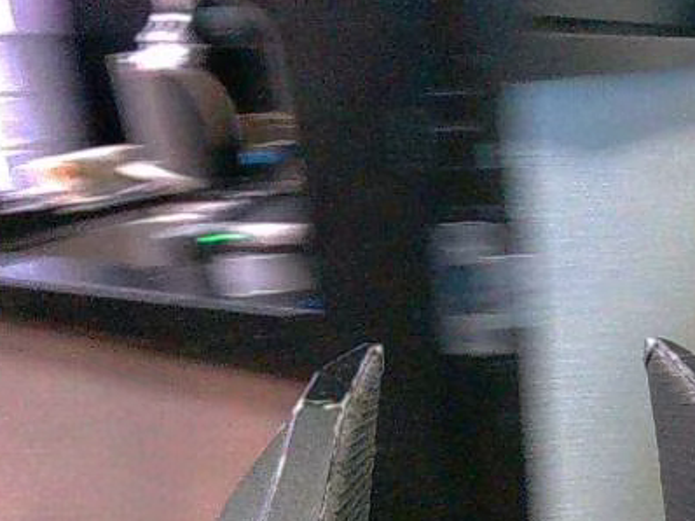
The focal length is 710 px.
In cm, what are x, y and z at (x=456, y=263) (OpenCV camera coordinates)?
(5.5, 0.1, 35.4)

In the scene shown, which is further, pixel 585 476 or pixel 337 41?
pixel 585 476

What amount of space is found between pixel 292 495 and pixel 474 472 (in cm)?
34.1

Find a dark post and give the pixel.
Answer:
(369,264)

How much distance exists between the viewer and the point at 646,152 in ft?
1.83

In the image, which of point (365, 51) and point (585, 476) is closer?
point (365, 51)

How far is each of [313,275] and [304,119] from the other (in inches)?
3.38

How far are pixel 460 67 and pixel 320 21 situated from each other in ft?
0.24

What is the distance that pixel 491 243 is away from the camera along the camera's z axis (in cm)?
34.7

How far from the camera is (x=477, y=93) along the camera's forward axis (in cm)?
33.0

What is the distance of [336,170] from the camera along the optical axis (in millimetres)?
370

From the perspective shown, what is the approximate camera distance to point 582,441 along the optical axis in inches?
18.31

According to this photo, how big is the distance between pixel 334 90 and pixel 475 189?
0.279ft

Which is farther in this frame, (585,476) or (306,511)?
(585,476)

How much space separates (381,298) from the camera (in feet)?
1.25

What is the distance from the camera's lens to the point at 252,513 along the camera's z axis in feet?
0.25

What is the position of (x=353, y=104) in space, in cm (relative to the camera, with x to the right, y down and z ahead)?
(0.4, -7.6, 35.2)

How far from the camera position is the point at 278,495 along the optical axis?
7.7 centimetres
